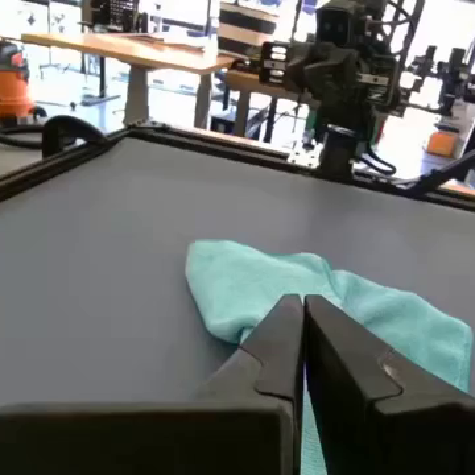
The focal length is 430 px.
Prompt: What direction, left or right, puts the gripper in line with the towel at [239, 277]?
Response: left

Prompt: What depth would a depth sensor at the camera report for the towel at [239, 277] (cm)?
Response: 36.7

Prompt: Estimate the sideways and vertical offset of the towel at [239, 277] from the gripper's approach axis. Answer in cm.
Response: left by 3.1, then down by 9.9

